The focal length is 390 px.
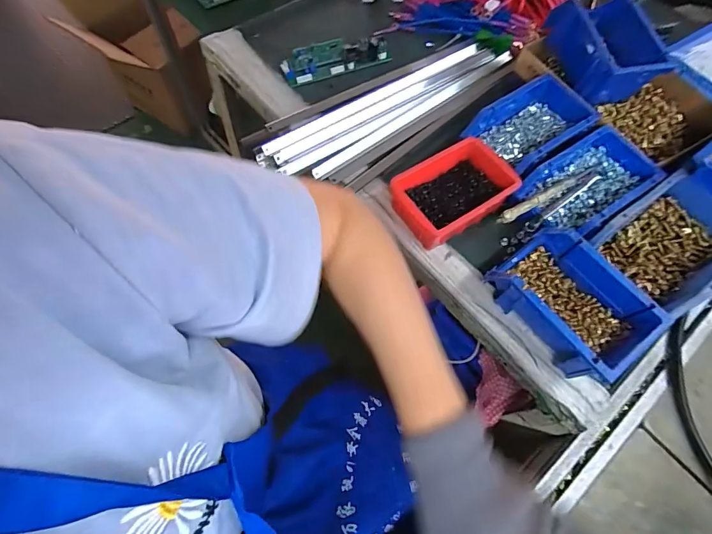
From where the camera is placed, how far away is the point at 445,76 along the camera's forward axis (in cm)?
61.9

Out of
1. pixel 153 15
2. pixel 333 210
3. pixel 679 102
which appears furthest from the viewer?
pixel 153 15

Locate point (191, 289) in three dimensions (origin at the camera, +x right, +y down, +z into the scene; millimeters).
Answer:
(-77, 11, 184)

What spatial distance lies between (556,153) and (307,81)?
15.09 inches

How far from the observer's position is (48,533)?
137 millimetres

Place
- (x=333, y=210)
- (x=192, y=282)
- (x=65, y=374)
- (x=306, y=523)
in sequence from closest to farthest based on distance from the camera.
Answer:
(x=65, y=374), (x=192, y=282), (x=333, y=210), (x=306, y=523)

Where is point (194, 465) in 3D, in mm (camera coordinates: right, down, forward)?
(-83, 102, 202)

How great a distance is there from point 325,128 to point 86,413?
48.4 cm

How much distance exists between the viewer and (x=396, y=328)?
0.310 metres

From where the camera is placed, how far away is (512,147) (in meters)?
0.560

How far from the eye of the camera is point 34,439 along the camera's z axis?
0.135m

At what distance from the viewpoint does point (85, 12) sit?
1.271m

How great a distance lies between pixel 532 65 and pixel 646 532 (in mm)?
612

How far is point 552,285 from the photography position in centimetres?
47.7

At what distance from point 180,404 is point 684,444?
1.808ft

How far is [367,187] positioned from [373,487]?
39.9 cm

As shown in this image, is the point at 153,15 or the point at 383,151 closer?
the point at 383,151

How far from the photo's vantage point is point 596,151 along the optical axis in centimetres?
53.9

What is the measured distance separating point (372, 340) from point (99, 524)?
0.645 ft

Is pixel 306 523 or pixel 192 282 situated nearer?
pixel 192 282

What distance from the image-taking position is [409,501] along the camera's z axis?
51.4cm

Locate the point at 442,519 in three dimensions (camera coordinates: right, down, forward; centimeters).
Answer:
(5.6, 16.4, 25.5)

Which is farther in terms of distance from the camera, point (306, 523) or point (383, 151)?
point (383, 151)
